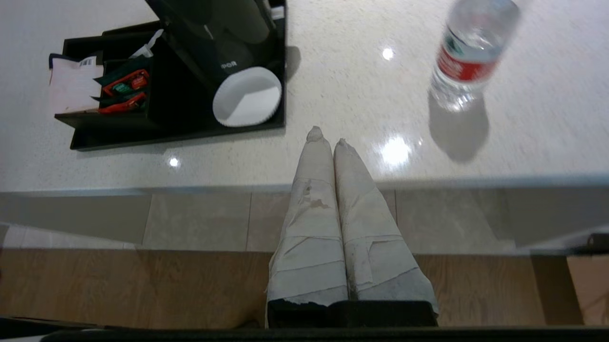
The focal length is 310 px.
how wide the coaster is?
roughly 10.6 cm

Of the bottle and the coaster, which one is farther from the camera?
the coaster

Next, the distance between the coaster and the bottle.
roughly 29.0 cm

